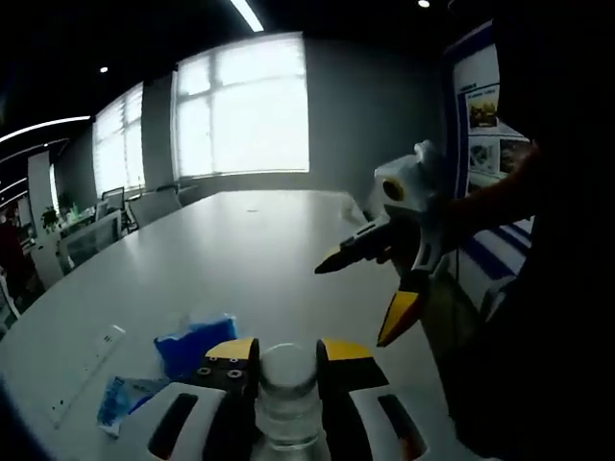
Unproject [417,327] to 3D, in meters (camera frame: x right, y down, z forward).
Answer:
(0.228, 0.161, 0.322)

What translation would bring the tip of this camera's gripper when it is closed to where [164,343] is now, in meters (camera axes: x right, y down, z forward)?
(-0.194, 0.096, 0.099)

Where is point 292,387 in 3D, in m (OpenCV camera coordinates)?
(-0.003, 0.069, 0.080)

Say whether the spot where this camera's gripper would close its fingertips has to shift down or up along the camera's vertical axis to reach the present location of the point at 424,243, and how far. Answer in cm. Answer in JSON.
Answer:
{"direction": "up", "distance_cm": 5.0}

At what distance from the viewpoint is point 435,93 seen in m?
1.32

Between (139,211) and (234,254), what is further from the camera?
(139,211)

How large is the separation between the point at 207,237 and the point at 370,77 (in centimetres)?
207.0

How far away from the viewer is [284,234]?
0.75m

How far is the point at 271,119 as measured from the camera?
1.85 m

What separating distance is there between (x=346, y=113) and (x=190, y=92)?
1951 millimetres

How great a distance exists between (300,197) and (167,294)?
1.01 m

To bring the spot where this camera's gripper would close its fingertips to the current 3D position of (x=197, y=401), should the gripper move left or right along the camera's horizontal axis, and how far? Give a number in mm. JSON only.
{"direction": "left", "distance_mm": 32}

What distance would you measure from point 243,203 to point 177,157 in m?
1.79

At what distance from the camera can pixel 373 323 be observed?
13.76 inches

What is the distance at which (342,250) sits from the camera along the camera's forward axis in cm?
27.1

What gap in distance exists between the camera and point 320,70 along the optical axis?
1503 millimetres

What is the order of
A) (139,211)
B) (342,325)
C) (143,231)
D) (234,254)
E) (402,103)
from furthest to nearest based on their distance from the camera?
(402,103) → (139,211) → (143,231) → (234,254) → (342,325)

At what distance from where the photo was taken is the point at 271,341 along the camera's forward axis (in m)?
0.33

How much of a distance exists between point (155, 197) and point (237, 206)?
696mm

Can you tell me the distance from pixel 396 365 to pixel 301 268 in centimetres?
34.7

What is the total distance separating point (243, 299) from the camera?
0.43 m

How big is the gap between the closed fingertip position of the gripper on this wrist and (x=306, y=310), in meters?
0.28

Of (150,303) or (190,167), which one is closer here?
(150,303)

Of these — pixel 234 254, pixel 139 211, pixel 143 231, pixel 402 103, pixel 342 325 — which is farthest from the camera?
pixel 402 103

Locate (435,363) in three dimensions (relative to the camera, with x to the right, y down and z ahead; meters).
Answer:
(0.228, 0.201, 0.239)

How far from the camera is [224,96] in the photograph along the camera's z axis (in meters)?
1.78

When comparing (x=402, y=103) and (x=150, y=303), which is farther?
(x=402, y=103)
